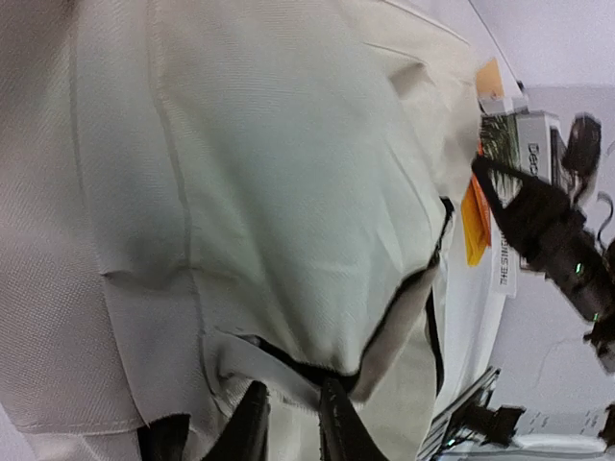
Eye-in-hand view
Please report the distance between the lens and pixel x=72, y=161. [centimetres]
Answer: 12.3 cm.
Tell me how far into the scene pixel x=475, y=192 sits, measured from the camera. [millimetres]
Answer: 404 mm.
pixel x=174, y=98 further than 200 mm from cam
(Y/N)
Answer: N.
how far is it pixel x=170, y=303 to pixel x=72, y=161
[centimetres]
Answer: 8.2 cm.
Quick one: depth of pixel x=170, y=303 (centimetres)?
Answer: 14.7 cm.
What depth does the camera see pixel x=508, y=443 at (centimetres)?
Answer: 43.5 cm.
